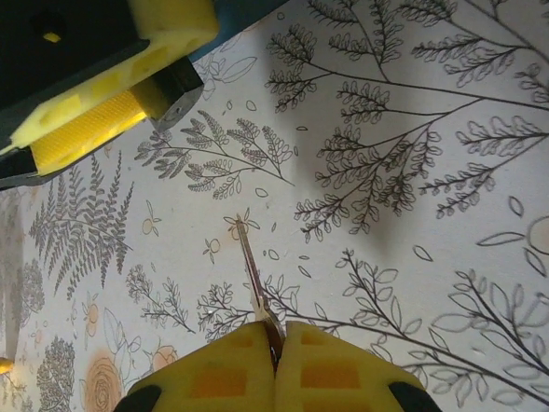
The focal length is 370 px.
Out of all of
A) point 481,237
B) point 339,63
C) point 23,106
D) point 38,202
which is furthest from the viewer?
point 38,202

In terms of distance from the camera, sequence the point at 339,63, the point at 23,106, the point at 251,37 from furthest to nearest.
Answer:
the point at 251,37, the point at 339,63, the point at 23,106

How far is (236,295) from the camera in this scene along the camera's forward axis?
135mm

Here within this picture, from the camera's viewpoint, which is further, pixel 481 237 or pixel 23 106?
pixel 481 237

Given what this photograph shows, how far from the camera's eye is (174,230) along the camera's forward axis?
16.5 centimetres

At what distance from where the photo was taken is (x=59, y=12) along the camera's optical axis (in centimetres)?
6.7

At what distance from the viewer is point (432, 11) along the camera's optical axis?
0.340 ft

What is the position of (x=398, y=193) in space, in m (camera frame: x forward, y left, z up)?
(0.102, -0.035, 0.004)

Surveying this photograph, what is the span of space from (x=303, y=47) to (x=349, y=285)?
0.086 meters

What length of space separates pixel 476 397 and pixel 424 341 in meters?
0.015

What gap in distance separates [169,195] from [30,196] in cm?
20.5

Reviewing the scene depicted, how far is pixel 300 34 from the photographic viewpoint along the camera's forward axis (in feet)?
0.443

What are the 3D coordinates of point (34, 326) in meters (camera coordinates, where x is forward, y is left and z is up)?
(0.254, 0.171, -0.086)

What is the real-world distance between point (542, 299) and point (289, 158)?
82 millimetres

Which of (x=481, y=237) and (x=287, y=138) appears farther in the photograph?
(x=287, y=138)

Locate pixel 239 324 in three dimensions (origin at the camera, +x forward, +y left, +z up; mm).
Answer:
(132, 13, -43)

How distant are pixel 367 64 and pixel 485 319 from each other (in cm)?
8.0

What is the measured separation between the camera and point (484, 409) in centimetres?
8.2

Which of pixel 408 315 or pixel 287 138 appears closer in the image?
pixel 408 315

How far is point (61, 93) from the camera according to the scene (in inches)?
2.81

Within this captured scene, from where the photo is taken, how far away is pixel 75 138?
0.107 metres

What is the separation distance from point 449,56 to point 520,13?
17 mm

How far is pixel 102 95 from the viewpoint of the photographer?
0.086 metres
